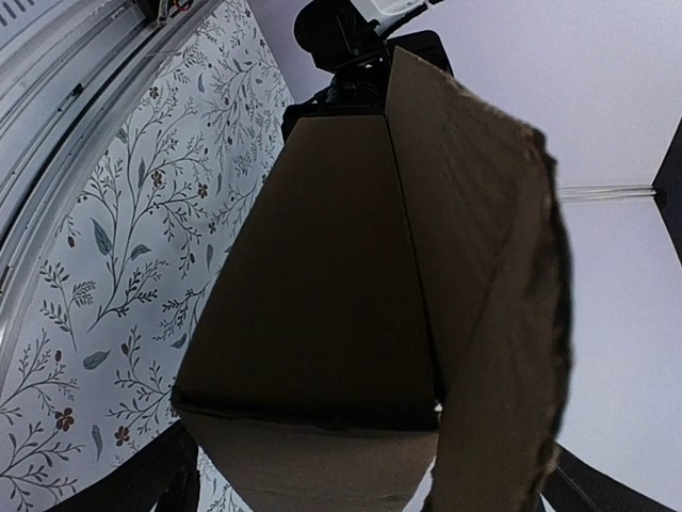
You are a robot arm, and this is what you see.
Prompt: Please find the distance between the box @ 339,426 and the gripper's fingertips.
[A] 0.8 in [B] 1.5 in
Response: [B]

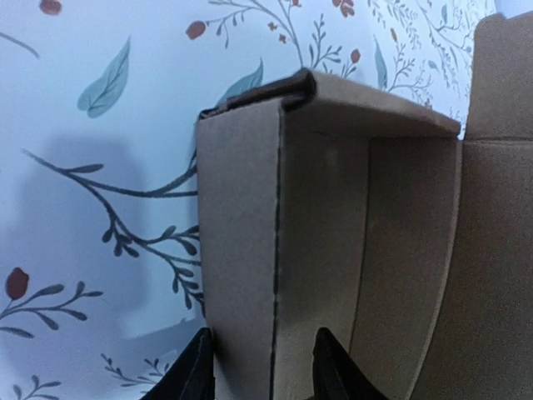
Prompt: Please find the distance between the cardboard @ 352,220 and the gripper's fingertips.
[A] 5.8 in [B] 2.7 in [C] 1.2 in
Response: [B]

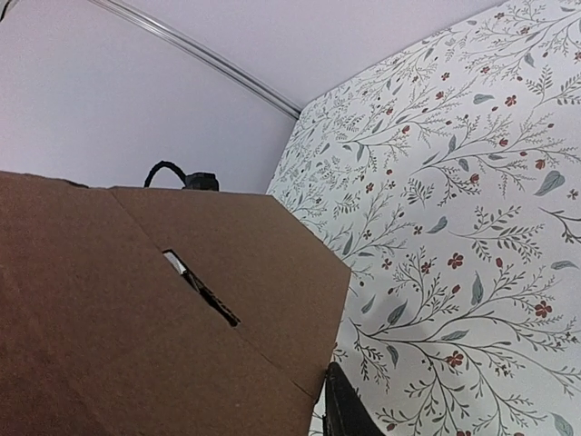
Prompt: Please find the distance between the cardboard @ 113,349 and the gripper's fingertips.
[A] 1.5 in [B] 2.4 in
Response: [B]

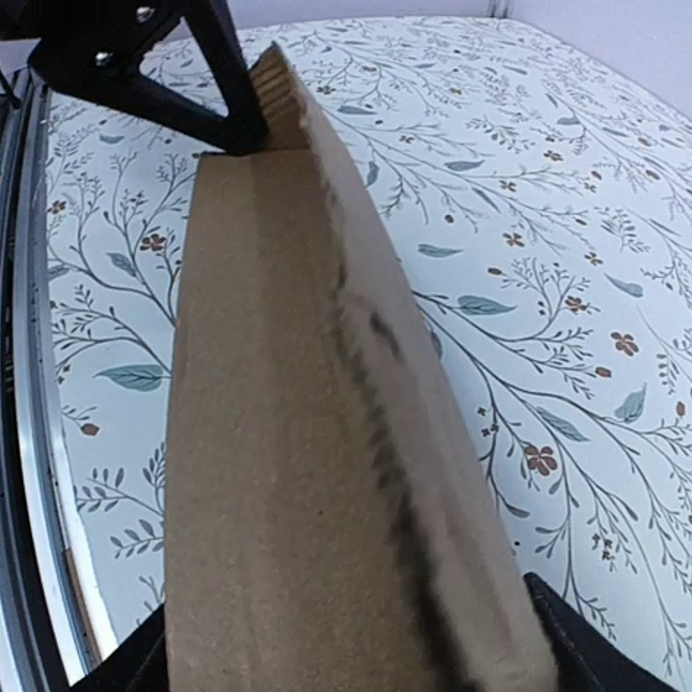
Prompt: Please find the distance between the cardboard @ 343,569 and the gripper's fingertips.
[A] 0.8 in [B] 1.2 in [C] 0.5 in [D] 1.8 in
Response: [B]

